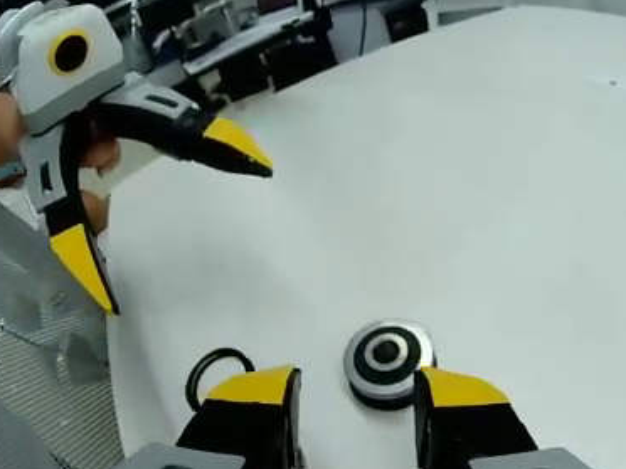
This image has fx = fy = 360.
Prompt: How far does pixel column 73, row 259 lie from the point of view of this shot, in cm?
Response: 15.1 centimetres

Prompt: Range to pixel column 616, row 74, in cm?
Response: 30.8 centimetres

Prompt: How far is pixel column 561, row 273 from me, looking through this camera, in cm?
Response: 16.5 centimetres

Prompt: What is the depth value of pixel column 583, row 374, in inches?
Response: 4.7 inches

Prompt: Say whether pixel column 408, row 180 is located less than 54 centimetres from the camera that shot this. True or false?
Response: true

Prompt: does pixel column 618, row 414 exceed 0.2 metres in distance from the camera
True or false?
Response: false

